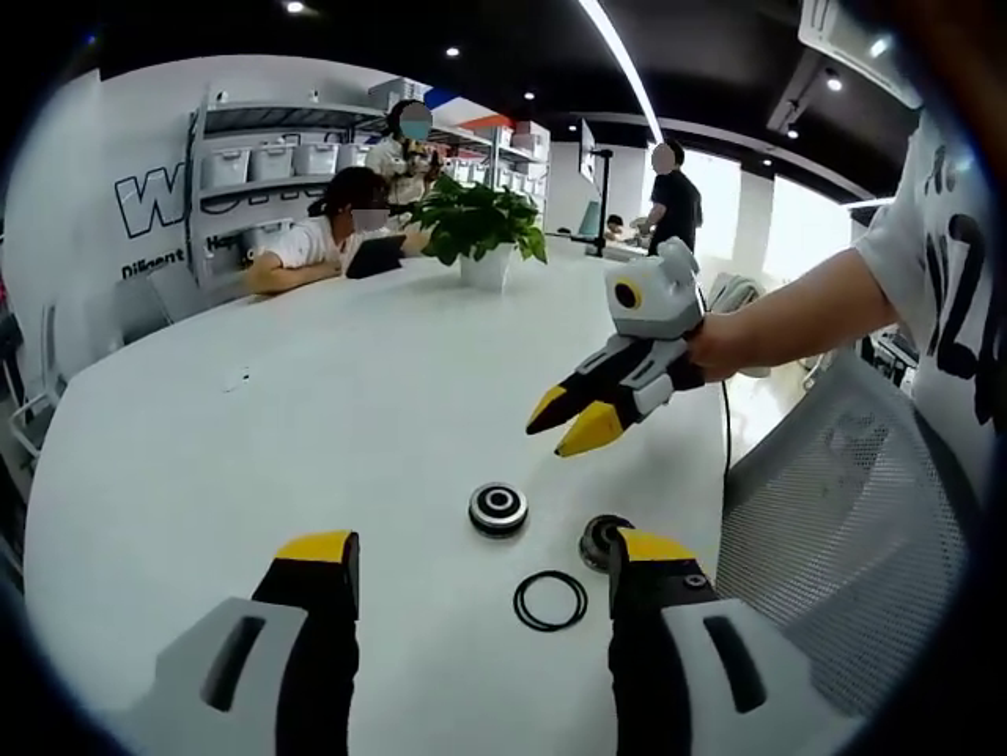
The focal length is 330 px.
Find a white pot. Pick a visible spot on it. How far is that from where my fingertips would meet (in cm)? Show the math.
Where the fingertips would meet: at (508, 540), depth ~ 11.6 cm
White pot: at (483, 274), depth ~ 84.9 cm
Ahead = object depth - fingertip depth = 84.9 - 11.6 = 73.3 cm
Right of the fingertips ~ -4.5 cm
Down from the fingertips ~ -34.8 cm
Straight-line distance = sqrt(ahead**2 + right**2 + down**2) = sqrt(73.3**2 + (-4.5)**2 + (-34.8)**2) = 81.3 cm
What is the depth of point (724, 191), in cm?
351.9
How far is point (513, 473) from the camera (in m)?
0.29
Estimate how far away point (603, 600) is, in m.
0.18
